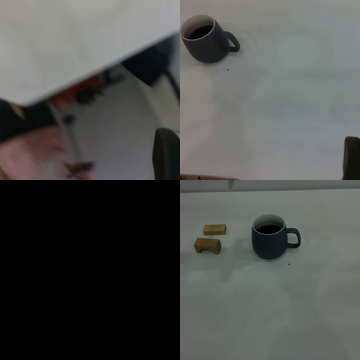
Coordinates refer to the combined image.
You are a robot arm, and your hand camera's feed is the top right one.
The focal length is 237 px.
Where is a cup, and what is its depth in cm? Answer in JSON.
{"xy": [204, 40], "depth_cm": 51.7}
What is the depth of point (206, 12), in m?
0.683
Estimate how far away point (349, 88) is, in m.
0.544
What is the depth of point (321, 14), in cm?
66.4
